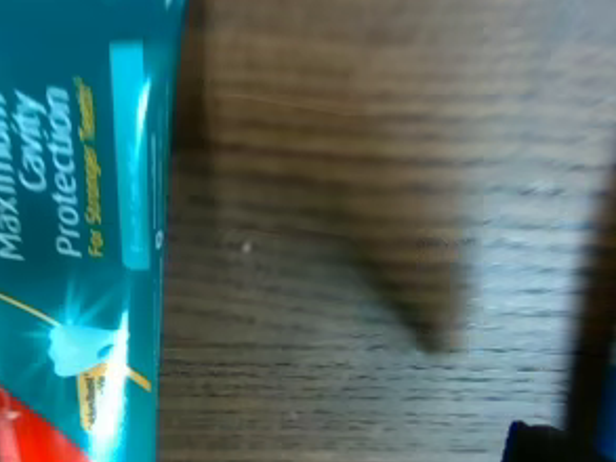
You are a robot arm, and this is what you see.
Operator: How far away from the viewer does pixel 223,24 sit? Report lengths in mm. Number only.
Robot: 81
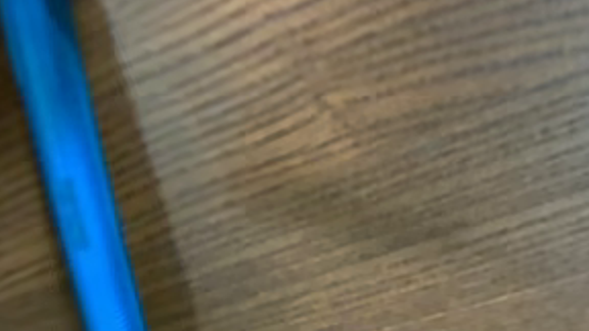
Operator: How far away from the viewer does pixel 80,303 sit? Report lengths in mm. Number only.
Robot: 133
